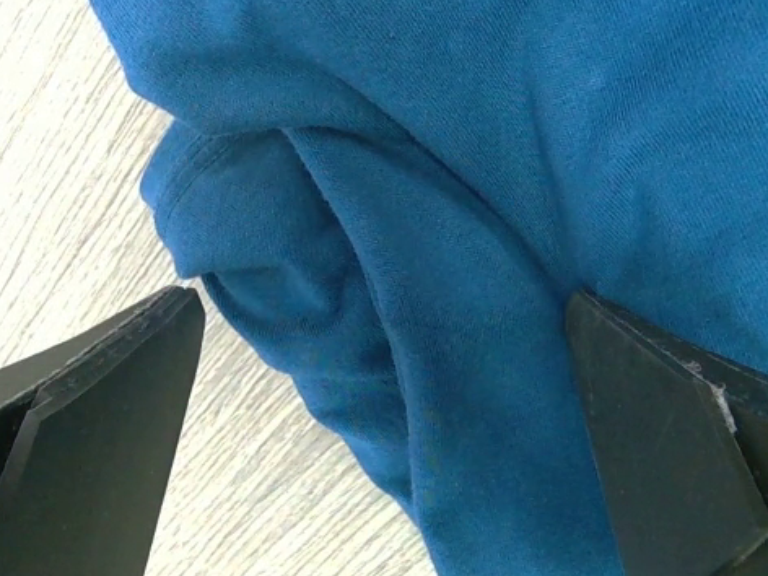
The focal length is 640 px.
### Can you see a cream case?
nope

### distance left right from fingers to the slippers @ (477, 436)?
not in view

